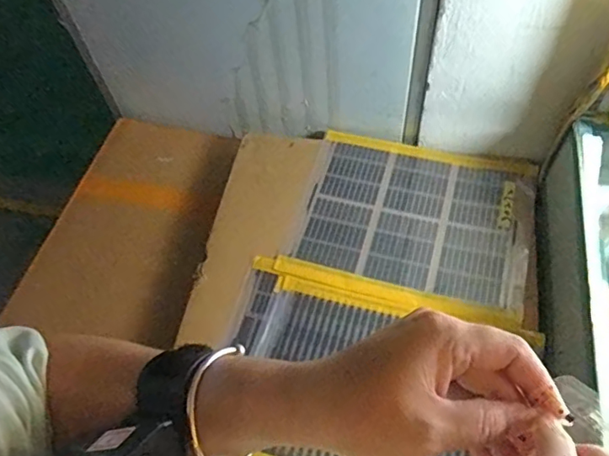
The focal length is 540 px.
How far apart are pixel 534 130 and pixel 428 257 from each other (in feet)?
1.019

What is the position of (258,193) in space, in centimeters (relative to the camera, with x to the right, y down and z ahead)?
(-8.8, -6.7, 104.9)

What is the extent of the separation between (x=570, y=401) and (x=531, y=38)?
730 millimetres

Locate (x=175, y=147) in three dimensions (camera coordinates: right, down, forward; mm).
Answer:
(-279, -175, 1199)

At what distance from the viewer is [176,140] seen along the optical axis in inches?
48.38

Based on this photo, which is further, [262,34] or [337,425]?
[262,34]

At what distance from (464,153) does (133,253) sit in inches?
26.78

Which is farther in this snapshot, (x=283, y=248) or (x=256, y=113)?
(x=256, y=113)

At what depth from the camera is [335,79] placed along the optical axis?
1053mm

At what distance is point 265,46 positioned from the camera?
100.8 centimetres

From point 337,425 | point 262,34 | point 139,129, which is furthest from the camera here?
point 139,129

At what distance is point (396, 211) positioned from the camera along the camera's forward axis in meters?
1.023

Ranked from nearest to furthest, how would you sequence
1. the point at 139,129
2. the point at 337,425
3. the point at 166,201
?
the point at 337,425, the point at 166,201, the point at 139,129

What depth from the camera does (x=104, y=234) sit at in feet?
3.483

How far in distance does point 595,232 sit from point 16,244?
67.09 inches

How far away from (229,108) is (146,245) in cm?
33.6

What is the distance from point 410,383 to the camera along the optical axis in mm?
246

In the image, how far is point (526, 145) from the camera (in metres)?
1.011

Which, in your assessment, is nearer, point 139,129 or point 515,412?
point 515,412

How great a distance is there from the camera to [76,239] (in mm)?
1054

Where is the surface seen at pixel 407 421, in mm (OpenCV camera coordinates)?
(47, 88, 242)

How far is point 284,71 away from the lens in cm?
105.2

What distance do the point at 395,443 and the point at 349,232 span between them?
0.764m
